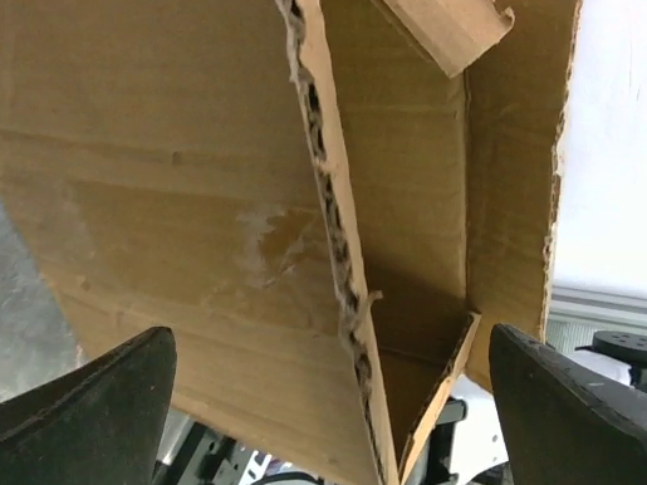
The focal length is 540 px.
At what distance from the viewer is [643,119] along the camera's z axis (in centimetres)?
45.3

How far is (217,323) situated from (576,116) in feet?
1.372

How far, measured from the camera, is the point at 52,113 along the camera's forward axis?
6.30 inches

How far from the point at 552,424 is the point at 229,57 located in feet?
0.314

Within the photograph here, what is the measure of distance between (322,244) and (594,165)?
1.527ft

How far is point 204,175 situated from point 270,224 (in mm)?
21

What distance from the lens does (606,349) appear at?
17.40 inches

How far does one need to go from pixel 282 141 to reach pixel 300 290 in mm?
41

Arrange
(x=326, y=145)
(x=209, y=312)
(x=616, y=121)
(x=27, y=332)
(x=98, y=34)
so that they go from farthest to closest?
(x=616, y=121) → (x=27, y=332) → (x=209, y=312) → (x=98, y=34) → (x=326, y=145)

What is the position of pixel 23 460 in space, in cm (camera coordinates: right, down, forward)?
(-4.2, 3.1, 7.6)

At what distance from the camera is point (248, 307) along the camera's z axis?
0.155 meters

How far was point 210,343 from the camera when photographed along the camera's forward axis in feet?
0.595

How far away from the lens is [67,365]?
0.835 ft

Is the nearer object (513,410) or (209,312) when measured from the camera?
(513,410)

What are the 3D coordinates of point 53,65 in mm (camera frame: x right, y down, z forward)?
(-71, -47, 147)

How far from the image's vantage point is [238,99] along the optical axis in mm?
114

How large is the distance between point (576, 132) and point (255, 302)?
1.411 feet

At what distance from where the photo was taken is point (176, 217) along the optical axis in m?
0.151

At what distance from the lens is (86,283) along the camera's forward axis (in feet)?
0.709

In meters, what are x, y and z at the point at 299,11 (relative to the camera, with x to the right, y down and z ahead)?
(-0.004, -0.040, 0.095)

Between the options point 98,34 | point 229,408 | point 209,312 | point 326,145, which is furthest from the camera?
point 229,408

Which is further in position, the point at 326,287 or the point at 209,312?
the point at 209,312
